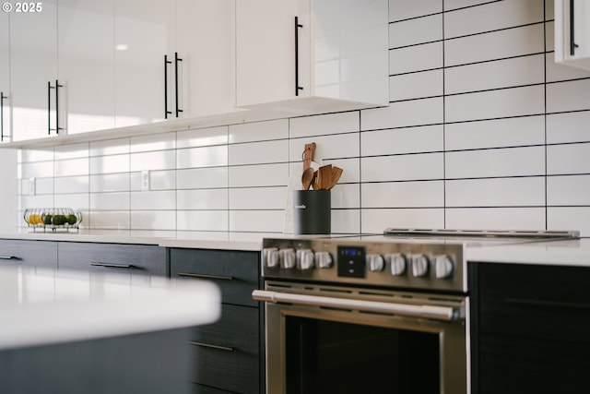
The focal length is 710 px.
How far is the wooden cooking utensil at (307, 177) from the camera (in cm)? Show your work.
Opposite edges: (310, 167), (303, 189)
Physical span ~ 9.0 cm
Span in pixels = sqrt((310 - 303)**2 + (189 - 167)**2) = 23 px
Distance from the camera = focal length * physical span / span in pixels = 710 * 9.0 / 23 = 277.8 cm
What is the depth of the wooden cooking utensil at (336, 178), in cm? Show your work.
Opposite edges: (333, 165), (330, 189)
Physical span ~ 9.1 cm
Span in pixels = sqrt((333 - 330)**2 + (189 - 165)**2) = 24 px
Distance from the camera = focal length * physical span / span in pixels = 710 * 9.1 / 24 = 269.2 cm
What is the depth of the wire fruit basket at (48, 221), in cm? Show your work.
Opposite edges: (23, 220), (82, 219)
Physical span ~ 32.6 cm
Span in pixels = sqrt((82 - 23)**2 + (220 - 219)**2) = 59 px
Distance from the camera = focal length * physical span / span in pixels = 710 * 32.6 / 59 = 392.3 cm
